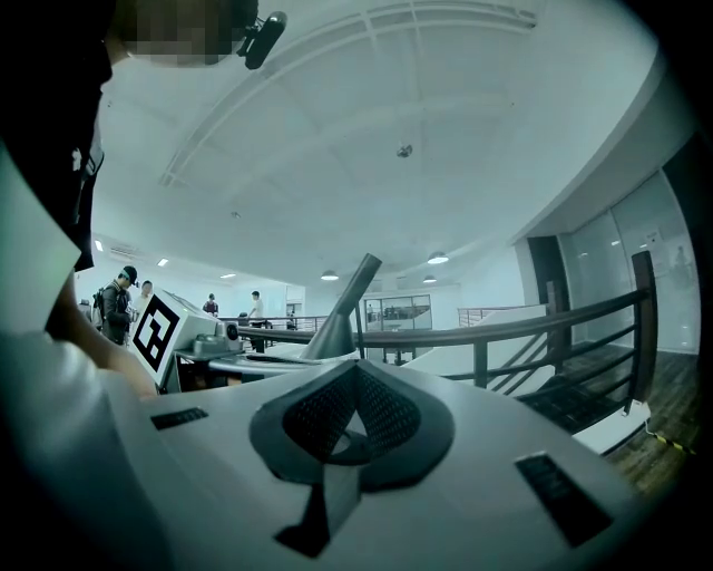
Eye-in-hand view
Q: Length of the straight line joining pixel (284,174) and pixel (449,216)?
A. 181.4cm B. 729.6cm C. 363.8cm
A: C
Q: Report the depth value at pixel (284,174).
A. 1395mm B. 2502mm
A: B
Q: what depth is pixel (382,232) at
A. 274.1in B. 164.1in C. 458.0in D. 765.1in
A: B
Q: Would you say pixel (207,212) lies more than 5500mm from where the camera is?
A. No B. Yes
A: A
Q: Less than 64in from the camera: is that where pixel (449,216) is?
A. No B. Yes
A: A
